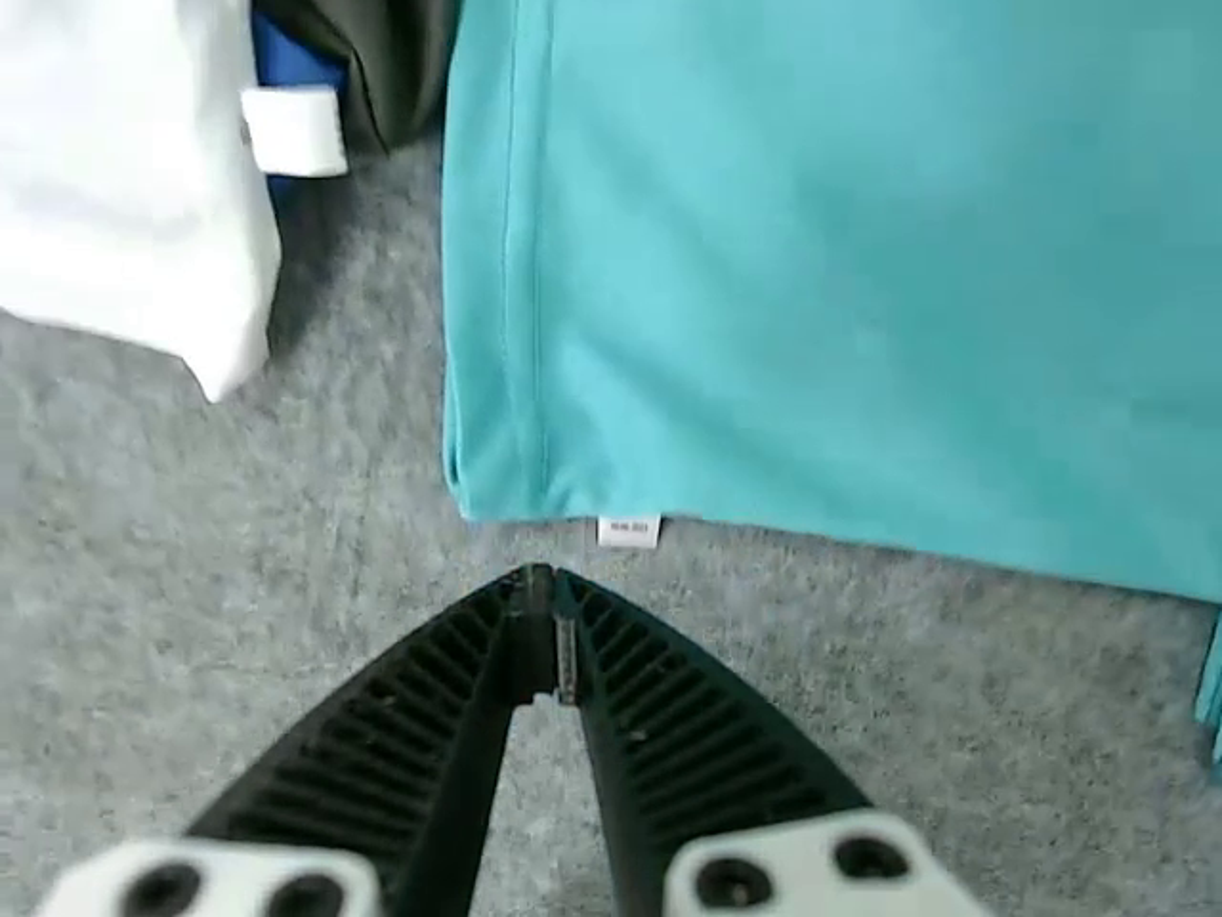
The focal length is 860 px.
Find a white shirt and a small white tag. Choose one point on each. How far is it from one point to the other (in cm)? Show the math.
White shirt: at (115, 193), depth ≈ 15.8 cm
Small white tag: at (625, 532), depth ≈ 20.5 cm
Gap in the image plane ≈ 11.6 cm
Depth gap = 20.5 − 15.8 = 4.7 cm
Total distance = √(gap in the image plane² + depth gap²) = √(11.6² + 4.7²) = 12.5 cm
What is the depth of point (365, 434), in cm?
19.9
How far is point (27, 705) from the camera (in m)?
0.224
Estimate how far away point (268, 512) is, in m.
0.205
